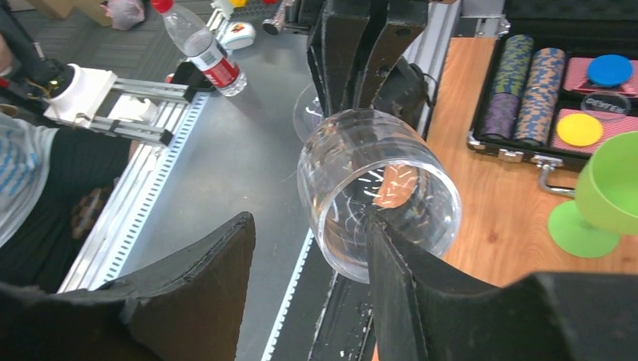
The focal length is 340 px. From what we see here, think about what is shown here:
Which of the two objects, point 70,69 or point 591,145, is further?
point 70,69

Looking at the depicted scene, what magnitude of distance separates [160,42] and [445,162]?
8.107 ft

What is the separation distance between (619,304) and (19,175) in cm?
112.2

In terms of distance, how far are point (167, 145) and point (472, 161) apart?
59.5 centimetres

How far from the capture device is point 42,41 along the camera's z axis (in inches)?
118.71

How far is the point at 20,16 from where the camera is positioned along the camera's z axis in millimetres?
3405

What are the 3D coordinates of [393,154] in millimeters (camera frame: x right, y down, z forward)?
(31, -11, 144)

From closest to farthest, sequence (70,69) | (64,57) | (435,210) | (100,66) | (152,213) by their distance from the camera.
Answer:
1. (435,210)
2. (152,213)
3. (70,69)
4. (100,66)
5. (64,57)

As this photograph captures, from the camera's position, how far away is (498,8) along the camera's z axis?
24.39 inches

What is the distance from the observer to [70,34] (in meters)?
2.889

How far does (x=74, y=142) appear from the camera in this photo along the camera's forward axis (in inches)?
36.41

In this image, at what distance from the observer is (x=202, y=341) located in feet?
0.295

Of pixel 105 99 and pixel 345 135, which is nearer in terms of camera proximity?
pixel 345 135

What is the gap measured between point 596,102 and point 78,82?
1.009m

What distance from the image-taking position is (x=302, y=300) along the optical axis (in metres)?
0.502

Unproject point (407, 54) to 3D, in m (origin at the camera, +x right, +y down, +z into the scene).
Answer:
(0.160, -0.227, 0.618)

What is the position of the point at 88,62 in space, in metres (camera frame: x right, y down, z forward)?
(-1.759, -0.900, 2.608)

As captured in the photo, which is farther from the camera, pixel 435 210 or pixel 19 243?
pixel 19 243

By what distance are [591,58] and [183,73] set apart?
0.771 m

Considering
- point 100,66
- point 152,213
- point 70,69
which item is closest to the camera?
point 152,213

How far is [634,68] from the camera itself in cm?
46.3

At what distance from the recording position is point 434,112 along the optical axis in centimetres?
55.8

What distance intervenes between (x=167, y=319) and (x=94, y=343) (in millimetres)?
18
